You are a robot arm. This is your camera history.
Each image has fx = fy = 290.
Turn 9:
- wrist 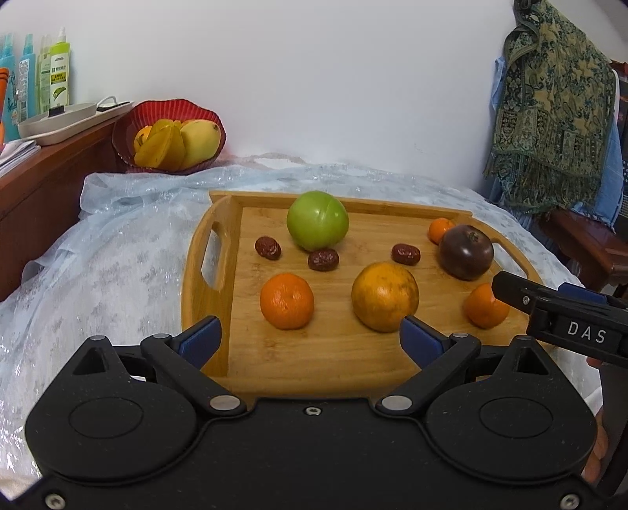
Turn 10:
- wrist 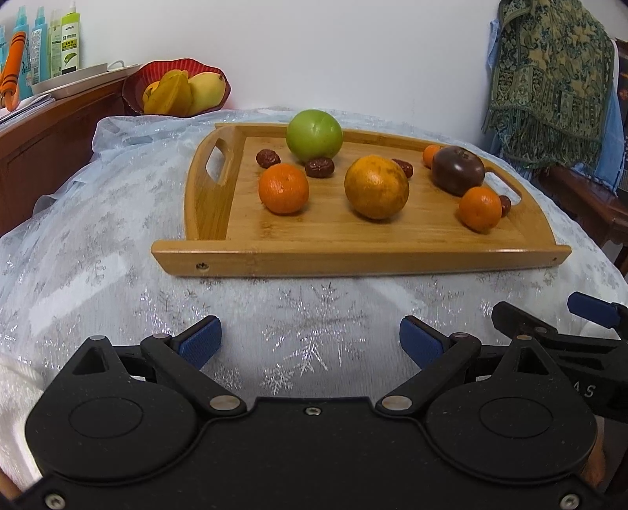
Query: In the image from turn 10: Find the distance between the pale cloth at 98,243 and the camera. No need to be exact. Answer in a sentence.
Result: The camera is 20 cm from the pale cloth at 98,243.
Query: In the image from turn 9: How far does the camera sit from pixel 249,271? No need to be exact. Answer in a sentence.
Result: It's roughly 27 cm from the lens.
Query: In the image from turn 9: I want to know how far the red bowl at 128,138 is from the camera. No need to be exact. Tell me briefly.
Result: Around 44 cm.
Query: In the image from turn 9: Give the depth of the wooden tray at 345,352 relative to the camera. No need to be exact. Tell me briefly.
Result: Looks like 21 cm.
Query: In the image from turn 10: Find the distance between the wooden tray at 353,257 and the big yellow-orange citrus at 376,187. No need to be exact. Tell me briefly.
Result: 6 cm or so.
